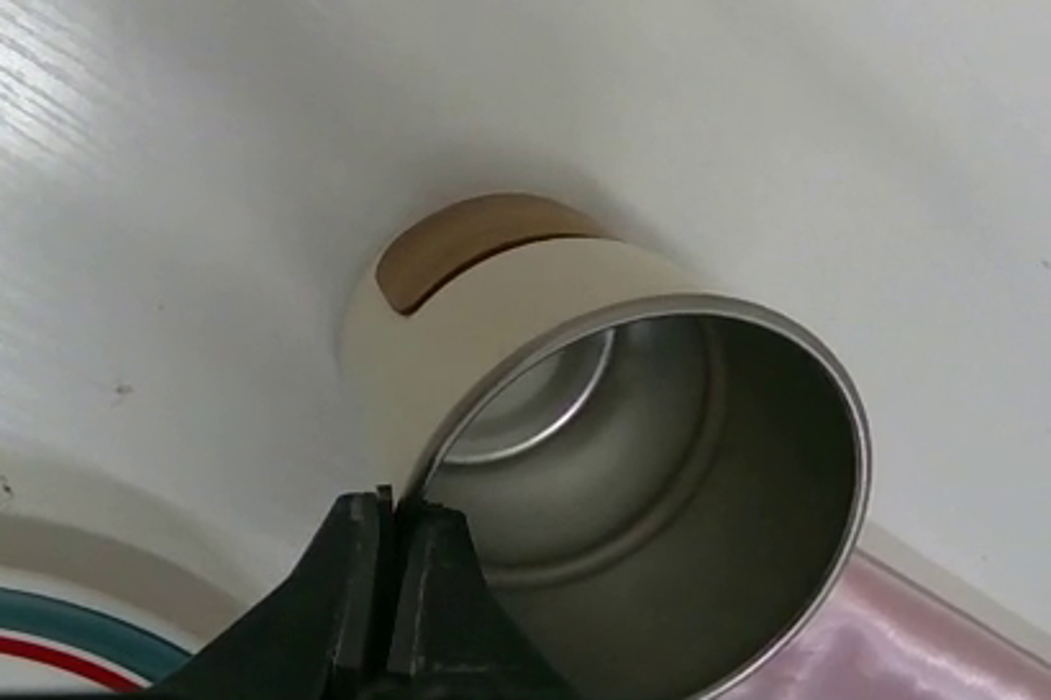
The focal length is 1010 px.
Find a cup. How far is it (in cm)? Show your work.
Pixel: (649, 444)
Edges: (425, 222), (798, 624)
Span in the image = sqrt((798 - 425)**2 + (624 - 222)**2) = 548 px
True span ~ 10.3 cm
Distance from the camera = focal length * true span / span in the image = 1010 * 10.3 / 548 = 19.0 cm
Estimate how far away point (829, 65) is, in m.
0.221
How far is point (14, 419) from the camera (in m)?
0.202
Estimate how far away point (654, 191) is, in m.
0.221
